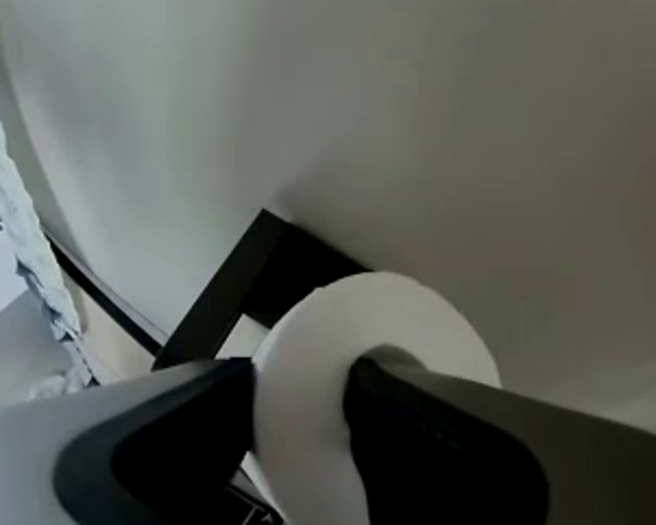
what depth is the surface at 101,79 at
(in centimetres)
Roughly 16.8cm from the viewpoint.
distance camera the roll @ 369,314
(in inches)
The depth is 4.1in.
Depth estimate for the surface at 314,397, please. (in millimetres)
Depth: 98mm.
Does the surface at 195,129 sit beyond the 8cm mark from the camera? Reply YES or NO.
YES
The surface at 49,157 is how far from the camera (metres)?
The depth is 0.322m.
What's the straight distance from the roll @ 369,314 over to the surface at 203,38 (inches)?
They're about 5.2in apart.
